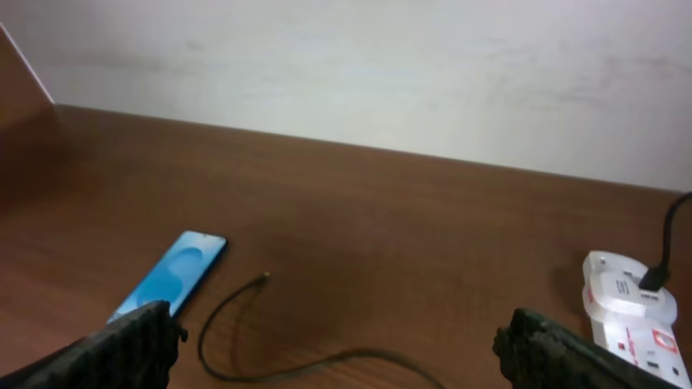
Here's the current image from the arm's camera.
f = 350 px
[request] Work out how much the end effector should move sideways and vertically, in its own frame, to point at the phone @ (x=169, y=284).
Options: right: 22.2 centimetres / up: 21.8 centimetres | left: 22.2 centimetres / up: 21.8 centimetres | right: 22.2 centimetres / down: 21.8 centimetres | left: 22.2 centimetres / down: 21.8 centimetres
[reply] left: 22.2 centimetres / down: 21.8 centimetres
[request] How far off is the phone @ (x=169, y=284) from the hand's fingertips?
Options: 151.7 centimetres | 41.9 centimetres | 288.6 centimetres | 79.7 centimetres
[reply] 41.9 centimetres
